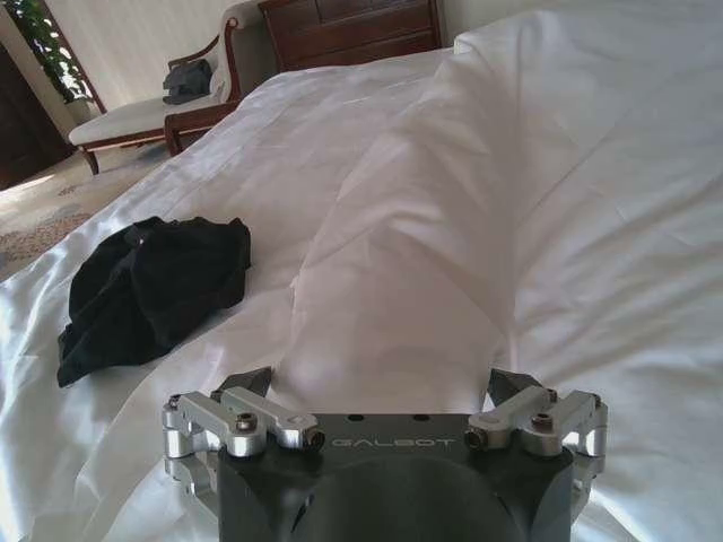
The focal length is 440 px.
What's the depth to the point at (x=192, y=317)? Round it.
55cm.
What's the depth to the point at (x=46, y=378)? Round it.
52cm.
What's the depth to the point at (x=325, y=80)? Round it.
149cm.
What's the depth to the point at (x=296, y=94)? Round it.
143cm.
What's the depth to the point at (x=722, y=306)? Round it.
31cm.
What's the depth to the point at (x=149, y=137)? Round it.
350cm.
